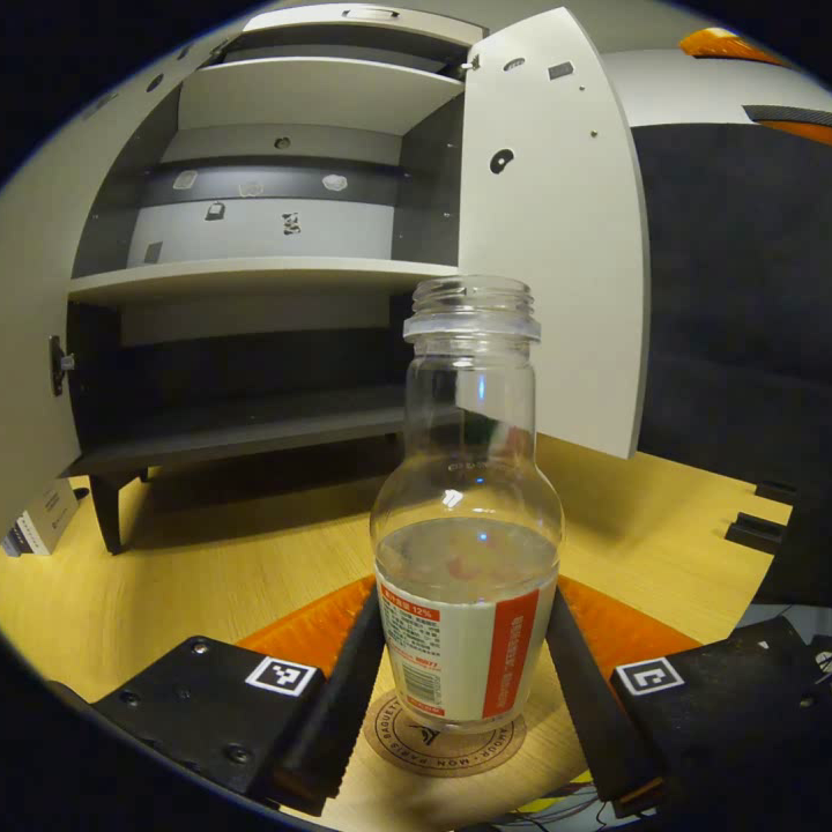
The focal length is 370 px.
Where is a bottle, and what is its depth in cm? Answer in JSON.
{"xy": [465, 515], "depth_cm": 9.5}
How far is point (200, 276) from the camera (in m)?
0.264
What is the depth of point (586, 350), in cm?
29.2
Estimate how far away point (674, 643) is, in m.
0.078
